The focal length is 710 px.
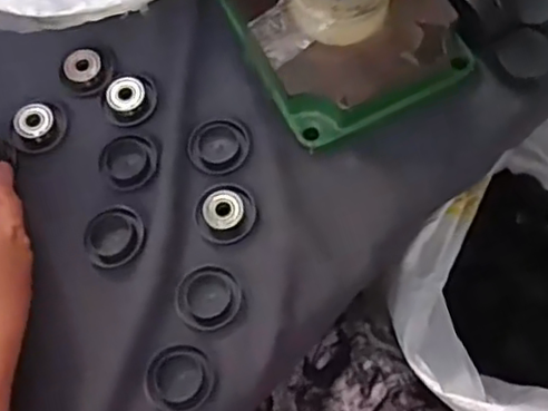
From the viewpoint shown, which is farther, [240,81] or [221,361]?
[240,81]

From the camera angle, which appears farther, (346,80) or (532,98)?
(532,98)

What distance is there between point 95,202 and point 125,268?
0.044 meters

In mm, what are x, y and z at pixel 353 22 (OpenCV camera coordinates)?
(43, -99, 377)

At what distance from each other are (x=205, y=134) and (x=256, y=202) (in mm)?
51

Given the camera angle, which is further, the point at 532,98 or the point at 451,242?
the point at 451,242

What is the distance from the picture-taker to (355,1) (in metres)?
0.373

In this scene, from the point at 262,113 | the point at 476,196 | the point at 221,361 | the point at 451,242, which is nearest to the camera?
the point at 221,361

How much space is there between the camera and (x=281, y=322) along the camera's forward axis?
1.225ft

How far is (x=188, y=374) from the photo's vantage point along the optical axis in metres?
0.365

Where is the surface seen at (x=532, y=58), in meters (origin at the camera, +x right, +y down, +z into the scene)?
(0.154, -0.087, 0.410)

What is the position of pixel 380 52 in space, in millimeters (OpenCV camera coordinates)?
(59, -85, 389)

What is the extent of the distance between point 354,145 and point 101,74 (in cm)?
15.9

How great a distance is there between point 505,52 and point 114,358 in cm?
27.5

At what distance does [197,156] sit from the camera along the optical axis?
15.93 inches

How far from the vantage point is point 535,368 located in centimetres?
64.0

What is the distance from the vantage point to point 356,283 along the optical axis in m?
0.381

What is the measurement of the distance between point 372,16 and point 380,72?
1.23 inches

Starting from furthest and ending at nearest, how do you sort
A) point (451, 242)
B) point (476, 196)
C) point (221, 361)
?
point (476, 196), point (451, 242), point (221, 361)

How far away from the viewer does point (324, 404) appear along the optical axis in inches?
16.91

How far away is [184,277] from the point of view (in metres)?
0.383

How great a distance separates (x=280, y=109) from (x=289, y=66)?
0.095 feet

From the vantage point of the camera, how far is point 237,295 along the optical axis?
378 mm
